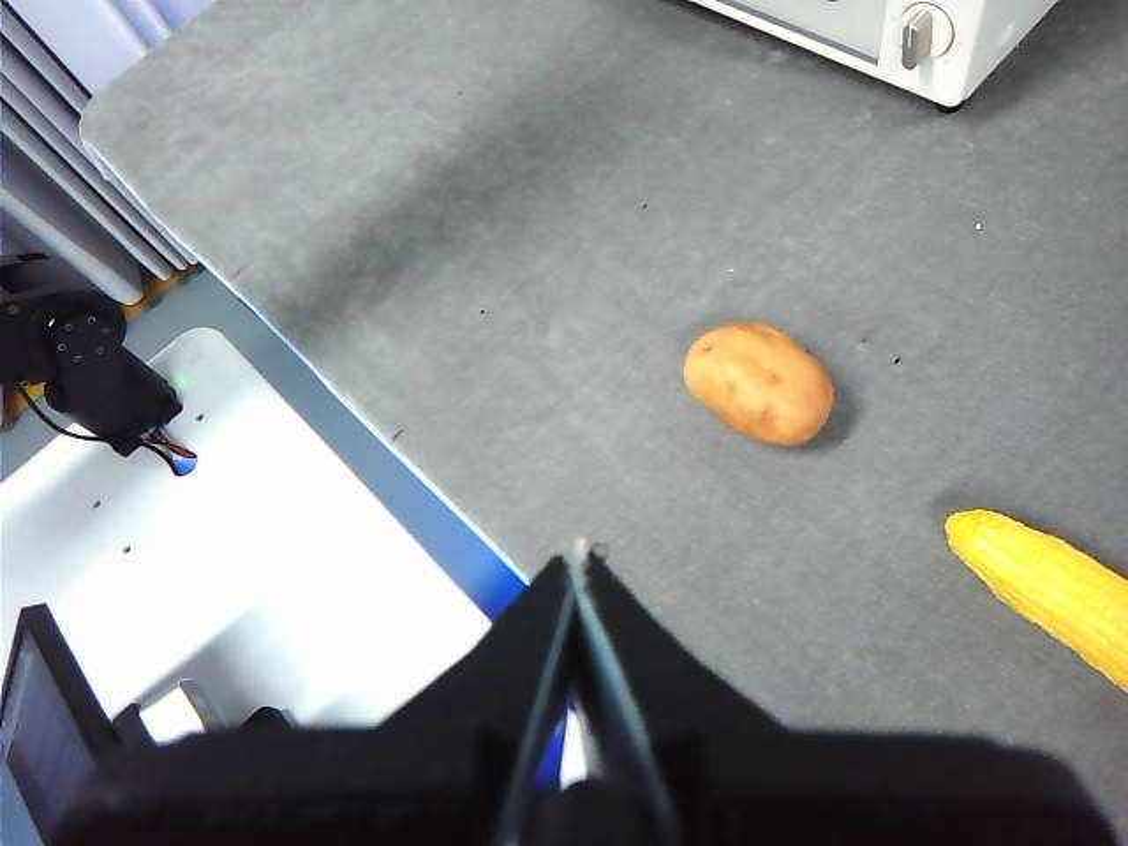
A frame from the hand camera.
Operator: In a mirrored copy of this image, which would be further left, the yellow corn cob located at (1047, 580) or the potato located at (753, 374)?
Robot: the yellow corn cob
Operator: False or true: from the camera, it is false that the potato located at (753, 374) is right of the yellow corn cob located at (1047, 580)?
Robot: true
